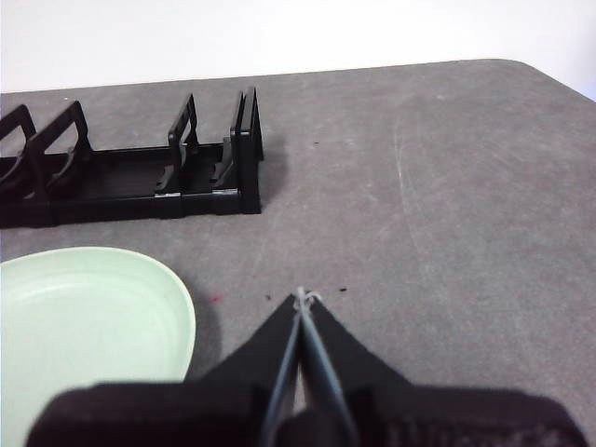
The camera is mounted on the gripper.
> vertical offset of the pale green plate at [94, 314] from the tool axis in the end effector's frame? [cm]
8.9 cm down.
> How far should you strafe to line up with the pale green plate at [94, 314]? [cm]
14.2 cm to the left.
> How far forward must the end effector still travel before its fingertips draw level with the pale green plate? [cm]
Roughly 12.9 cm.
